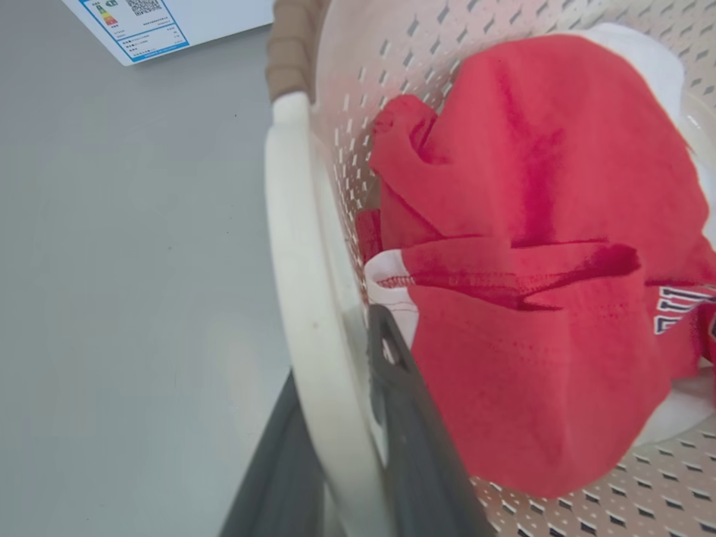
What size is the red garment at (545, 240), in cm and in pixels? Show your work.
Physical size ≈ 17.3 cm
Edge pixels: (461, 67), (638, 432)
Size in pixels = √((638 − 461)² + (432 − 67)²) = 406 px
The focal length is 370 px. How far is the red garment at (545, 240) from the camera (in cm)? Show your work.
Distance from the camera = focal length × physical size ÷ size in pixels = 370 × 17.3 ÷ 406 = 15.8 cm
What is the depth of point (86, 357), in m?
0.222
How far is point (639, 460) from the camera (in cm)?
17.5
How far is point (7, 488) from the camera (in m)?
0.216
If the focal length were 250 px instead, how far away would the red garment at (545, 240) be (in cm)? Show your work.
Distance from the camera = focal length × physical size ÷ size in pixels = 250 × 17.3 ÷ 406 = 10.7 cm
